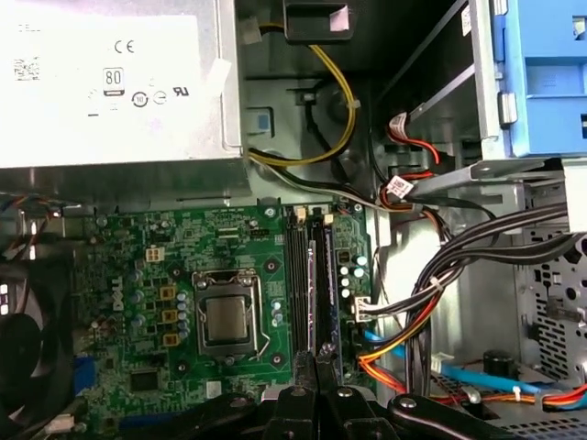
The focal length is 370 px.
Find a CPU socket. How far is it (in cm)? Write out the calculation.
Position in the image: (229, 306)
Edges: (227, 270), (235, 360)
Size in the image = √((235 − 227)² + (360 − 270)²) = 90 px
Physical size ≈ 7.1 cm
Depth = focal length × physical size ÷ size in the image = 370 × 7.1 ÷ 90 = 29.2 cm
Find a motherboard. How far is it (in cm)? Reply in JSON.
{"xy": [190, 298], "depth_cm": 28.8}
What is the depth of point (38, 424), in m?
0.197
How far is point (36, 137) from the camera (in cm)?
14.7
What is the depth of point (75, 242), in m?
0.265
